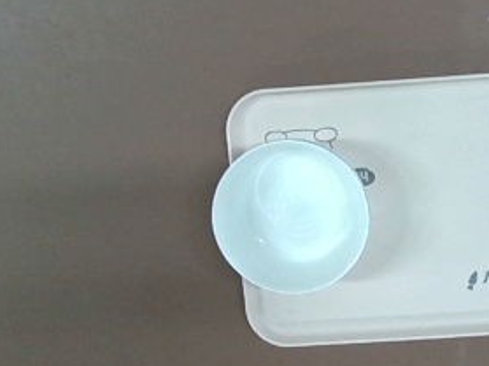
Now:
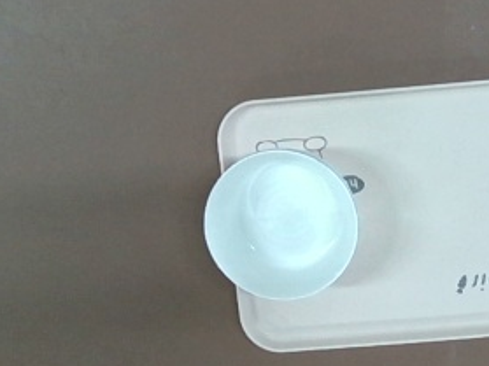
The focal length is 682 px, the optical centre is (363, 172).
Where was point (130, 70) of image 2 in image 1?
[138, 57]
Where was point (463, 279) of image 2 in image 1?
[474, 275]
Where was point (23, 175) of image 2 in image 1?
[27, 163]
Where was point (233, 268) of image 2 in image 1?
[241, 261]
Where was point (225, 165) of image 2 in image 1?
[233, 155]
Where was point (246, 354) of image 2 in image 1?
[251, 349]
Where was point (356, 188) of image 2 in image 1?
[367, 180]
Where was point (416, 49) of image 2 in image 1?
[430, 40]
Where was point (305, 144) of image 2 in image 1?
[316, 135]
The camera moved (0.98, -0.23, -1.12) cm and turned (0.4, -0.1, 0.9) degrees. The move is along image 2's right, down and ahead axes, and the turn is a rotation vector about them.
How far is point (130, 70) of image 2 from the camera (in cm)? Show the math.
Match in image 1: (138, 57)
Lens distortion: small
With the camera's turn undone = (138, 57) rotated by (-0.4, 0.1, -0.9) degrees = (138, 65)
Disparity in x = 138 − 130 = 8 px, too small to triangulate
Depth ≈ 56.4 cm
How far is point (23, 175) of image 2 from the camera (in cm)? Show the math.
Match in image 1: (27, 163)
Lens distortion: small
With the camera's turn undone = (27, 163) rotated by (-0.4, 0.1, -0.9) degrees = (28, 173)
Disparity in x = 28 − 23 = 5 px, too small to triangulate
Depth ≈ 58.1 cm
